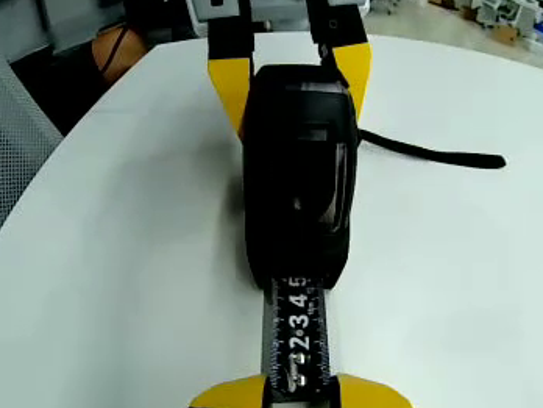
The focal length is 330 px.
* **lens-to-tape measure at 300,347 distance:** 12.2 cm.
* **the tape measure at 300,347 width, estimated:** 2.2 cm.
